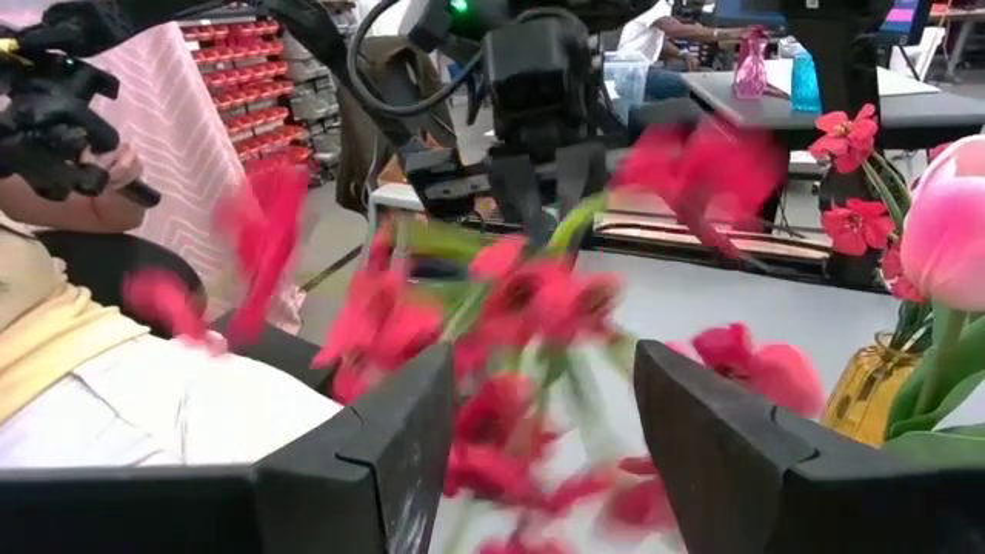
Would a gripper nudging the yellow vase at pixel x=881, y=368 straight to the image's vertical midline push it left or right?
Left

Which side of the yellow vase at pixel x=881, y=368 do I put my fingers on to slide it farther from the gripper, left or right, in the camera view?
Left

Suppose a half-photo thumbnail must include the green stem at pixel x=867, y=168. Which half, right or left, should it show?
Right

